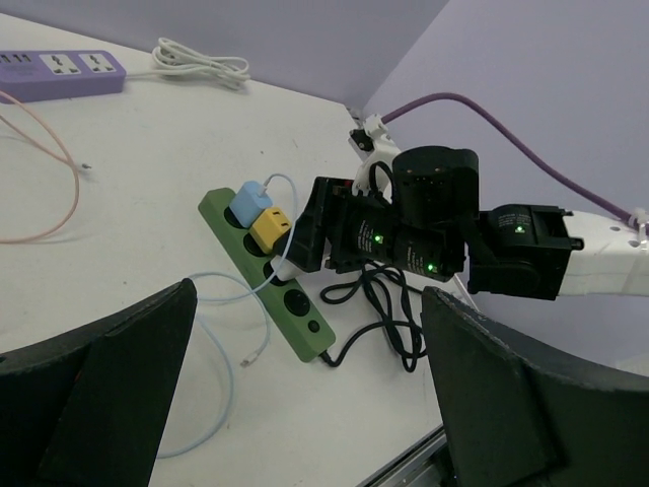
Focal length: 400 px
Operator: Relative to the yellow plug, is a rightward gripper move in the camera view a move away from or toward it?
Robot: away from
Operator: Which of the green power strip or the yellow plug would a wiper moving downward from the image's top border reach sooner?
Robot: the yellow plug
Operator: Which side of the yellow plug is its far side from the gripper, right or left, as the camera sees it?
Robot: left
